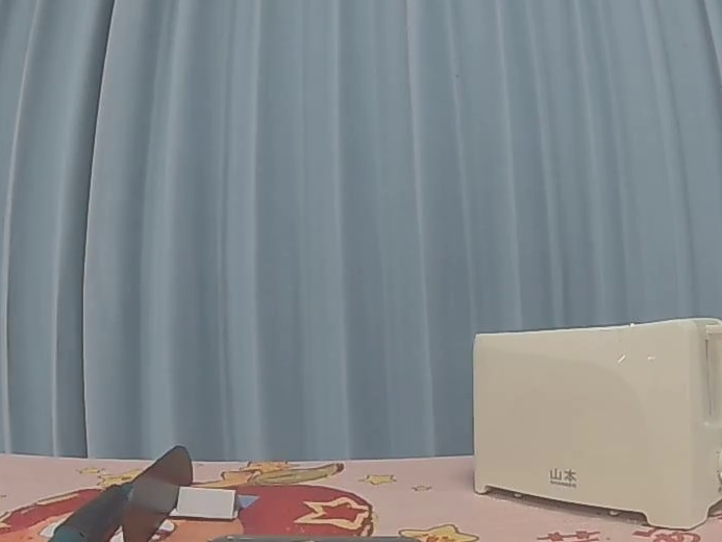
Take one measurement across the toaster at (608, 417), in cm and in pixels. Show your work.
True size ≈ 14.8 cm
Edge pixels: (608, 326), (608, 509)
Size in pixels = 509 − 326 = 183 px
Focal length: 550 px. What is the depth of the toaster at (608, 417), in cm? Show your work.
Distance from the camera = focal length × true size ÷ size in pixels = 550 × 14.8 ÷ 183 = 44.5 cm
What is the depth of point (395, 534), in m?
0.417
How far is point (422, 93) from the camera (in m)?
1.216
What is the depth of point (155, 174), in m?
1.241
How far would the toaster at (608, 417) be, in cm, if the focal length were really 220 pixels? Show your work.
Distance from the camera = focal length × true size ÷ size in pixels = 220 × 14.8 ÷ 183 = 17.8 cm
